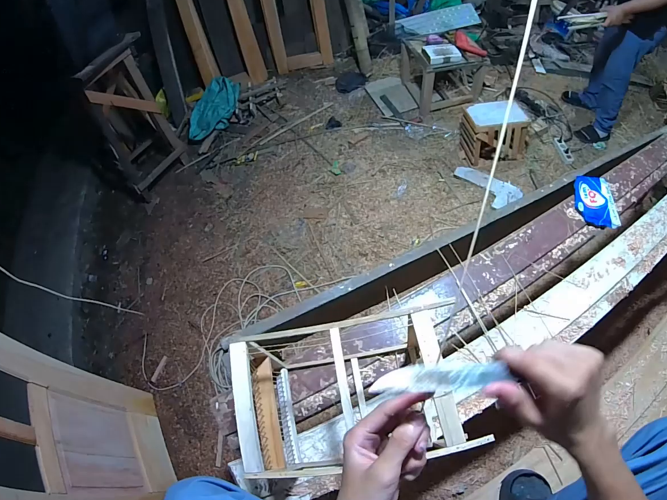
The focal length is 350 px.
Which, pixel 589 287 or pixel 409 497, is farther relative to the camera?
pixel 409 497

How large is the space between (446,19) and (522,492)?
272.9 cm

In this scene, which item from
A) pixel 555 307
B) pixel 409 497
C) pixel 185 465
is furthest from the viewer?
pixel 185 465

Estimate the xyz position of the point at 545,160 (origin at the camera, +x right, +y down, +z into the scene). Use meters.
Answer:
(1.091, -0.479, 1.532)

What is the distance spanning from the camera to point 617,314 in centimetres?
90.3

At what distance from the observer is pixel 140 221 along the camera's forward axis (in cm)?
180.9

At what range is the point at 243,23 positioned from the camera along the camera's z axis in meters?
2.03

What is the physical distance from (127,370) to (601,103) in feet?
9.03

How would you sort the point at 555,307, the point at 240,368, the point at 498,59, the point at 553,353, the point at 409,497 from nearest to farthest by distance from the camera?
1. the point at 553,353
2. the point at 240,368
3. the point at 555,307
4. the point at 409,497
5. the point at 498,59

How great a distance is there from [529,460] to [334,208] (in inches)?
50.60

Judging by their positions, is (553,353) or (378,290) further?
(378,290)

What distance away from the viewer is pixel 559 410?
0.21 m

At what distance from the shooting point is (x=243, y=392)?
1.512 feet

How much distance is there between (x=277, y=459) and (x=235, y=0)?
259.2 cm

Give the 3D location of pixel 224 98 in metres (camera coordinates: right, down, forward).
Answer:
(-0.700, -0.912, 1.930)

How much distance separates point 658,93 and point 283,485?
326.8cm

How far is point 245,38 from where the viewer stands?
81.99 inches

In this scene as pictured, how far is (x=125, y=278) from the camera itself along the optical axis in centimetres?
160.6

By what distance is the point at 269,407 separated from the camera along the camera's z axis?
54.7cm

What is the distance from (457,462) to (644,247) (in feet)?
2.69

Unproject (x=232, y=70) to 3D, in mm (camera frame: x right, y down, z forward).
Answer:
(-763, -1239, 2151)

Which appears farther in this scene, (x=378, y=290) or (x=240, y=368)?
(x=378, y=290)

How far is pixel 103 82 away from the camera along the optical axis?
5.001 feet
